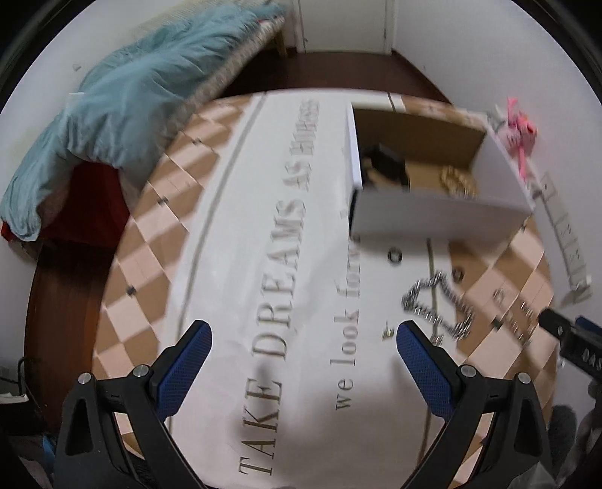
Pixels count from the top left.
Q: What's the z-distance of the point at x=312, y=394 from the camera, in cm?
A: 15.7cm
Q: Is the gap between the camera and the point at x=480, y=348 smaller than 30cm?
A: yes
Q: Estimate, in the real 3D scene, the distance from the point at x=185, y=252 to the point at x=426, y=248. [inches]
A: 9.5in
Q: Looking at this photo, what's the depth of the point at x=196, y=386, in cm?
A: 16.2cm
